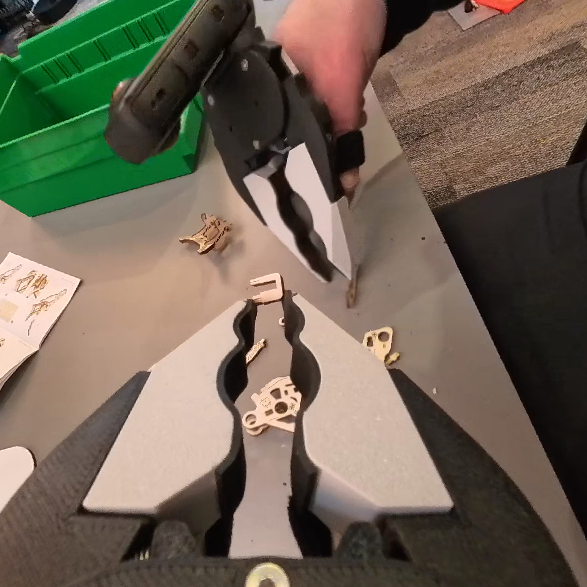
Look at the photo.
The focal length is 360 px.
> What's the distance to the spot at pixel <466, 233> from the camera position (cm)?
Roughly 31.1 cm.
> Any idea how far the spot at pixel <466, 233> is from the green bin seen at <63, 140> (cm)?
I get 39.5 cm.
> 14 cm: is the part-built wooden assembly seen at <210, 230> farther than that from the camera? True or false?
true
> So how far away from us is the spot at pixel <567, 196> in this picture (cm)?
About 29.7 cm from the camera.
> The spot at pixel <347, 425> is how far from the camera (cm)?
Around 7.6 cm.
> What depth would a depth sensor at the camera report for the green bin seen at <63, 140> (cm)?
I'd estimate 37.7 cm.
> Please report the distance between the lens and the spot at pixel <511, 127>. [cm]
Close to 119.4 cm.
